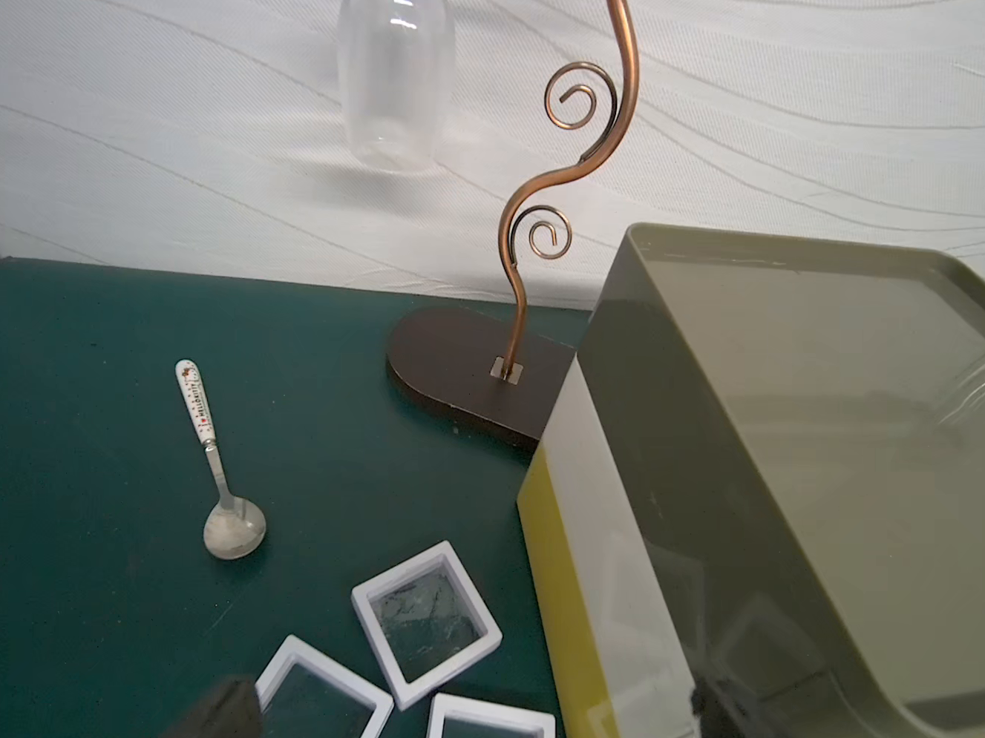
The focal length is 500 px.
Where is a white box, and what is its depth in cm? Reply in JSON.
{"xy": [436, 561], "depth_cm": 32.5}
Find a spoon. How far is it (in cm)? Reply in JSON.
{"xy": [233, 532], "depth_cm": 31.3}
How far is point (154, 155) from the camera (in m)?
0.412
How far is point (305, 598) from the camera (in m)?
0.309
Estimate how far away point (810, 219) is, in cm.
52.1
